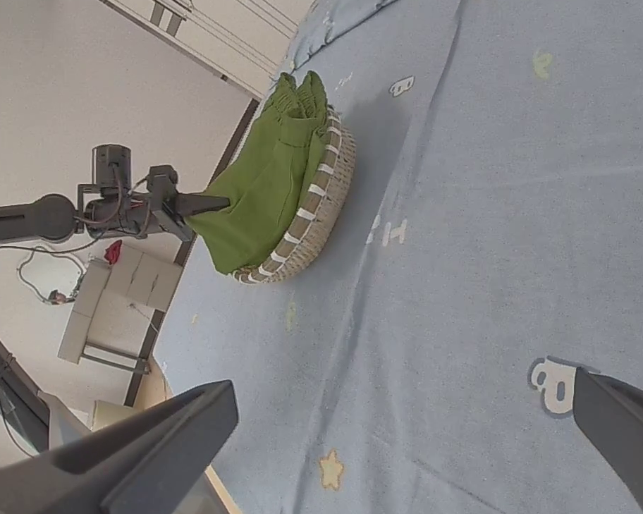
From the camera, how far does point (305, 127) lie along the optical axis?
40.3 centimetres

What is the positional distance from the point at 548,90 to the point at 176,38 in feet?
7.879

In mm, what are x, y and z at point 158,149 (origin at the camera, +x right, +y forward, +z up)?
(-1327, 2790, 817)

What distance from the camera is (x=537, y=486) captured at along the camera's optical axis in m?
0.180

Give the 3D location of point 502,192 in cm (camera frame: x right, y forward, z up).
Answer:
(15.0, 27.7, 5.2)

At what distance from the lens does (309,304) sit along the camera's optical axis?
459 millimetres

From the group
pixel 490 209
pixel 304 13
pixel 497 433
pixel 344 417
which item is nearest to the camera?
pixel 497 433

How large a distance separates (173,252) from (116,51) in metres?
1.740

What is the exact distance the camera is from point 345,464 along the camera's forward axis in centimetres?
31.6

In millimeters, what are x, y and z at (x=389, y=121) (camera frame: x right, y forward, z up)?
(89, 469, 183)

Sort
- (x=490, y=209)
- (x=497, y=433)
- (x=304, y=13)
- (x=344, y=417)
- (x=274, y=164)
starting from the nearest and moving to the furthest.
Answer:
(x=497, y=433) → (x=490, y=209) → (x=344, y=417) → (x=274, y=164) → (x=304, y=13)

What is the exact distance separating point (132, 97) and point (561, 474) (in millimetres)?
3240

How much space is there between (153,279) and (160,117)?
1.356m

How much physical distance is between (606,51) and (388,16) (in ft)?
1.772

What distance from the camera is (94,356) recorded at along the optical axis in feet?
9.946

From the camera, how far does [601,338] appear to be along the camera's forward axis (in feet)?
0.588

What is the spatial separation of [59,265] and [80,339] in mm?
654

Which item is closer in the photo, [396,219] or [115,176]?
[396,219]

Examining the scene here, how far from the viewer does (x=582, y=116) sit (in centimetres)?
23.0

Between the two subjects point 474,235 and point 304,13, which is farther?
point 304,13

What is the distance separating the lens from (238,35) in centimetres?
179.9

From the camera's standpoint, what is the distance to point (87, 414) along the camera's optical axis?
301.0 cm

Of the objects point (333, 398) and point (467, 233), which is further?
point (333, 398)
